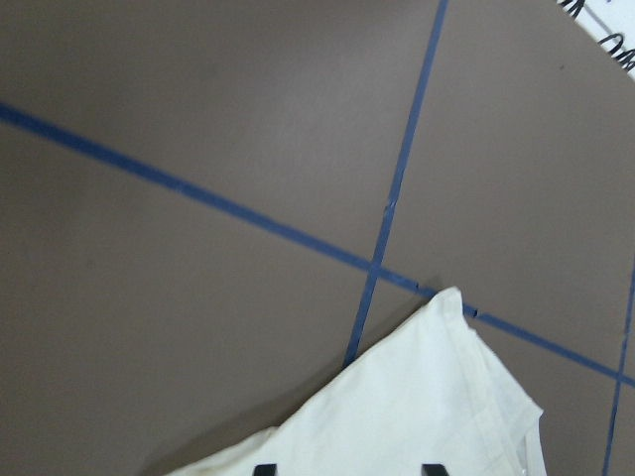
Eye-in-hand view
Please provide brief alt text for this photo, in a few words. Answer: White folded fabric on a brown, blue-lined surface
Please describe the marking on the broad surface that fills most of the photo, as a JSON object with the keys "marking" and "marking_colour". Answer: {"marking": "crossing lines", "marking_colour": "dark blue"}
What is the distance between the camera and the cloth at [417, 416]? In m, please. Just the number. Answer: 0.387
Tell me if point [354, 272] is farther away than point [25, 399]. Answer: yes
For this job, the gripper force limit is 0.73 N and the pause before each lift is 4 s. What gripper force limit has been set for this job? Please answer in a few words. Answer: 0.73 N
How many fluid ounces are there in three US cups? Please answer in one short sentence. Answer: Three US cups equal 24 US fluid ounces.
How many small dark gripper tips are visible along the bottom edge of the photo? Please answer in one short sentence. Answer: Two dark gripper tips are visible along the bottom edge.
Please compute the straight-line distance between the cloth at [417, 416] and point [304, 126]. In m, please. Just the number. Answer: 0.256
